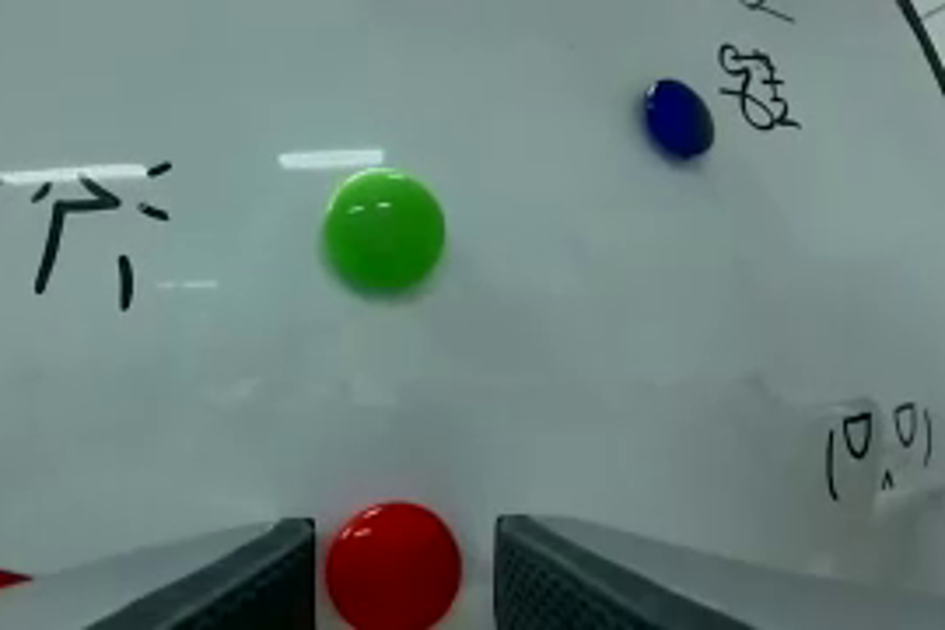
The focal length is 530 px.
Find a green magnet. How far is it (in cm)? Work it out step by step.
Pixel: (383, 236)
Edges: (320, 232), (446, 232)
Size in the image = 446 - 320 = 126 px
Physical size ≈ 3.1 cm
Depth = focal length × physical size / size in the image = 530 × 3.1 / 126 = 13.0 cm
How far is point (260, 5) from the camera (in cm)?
14.3
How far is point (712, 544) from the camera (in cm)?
13.3
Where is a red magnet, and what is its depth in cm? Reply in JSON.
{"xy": [400, 572], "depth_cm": 10.7}
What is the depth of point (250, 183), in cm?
12.7
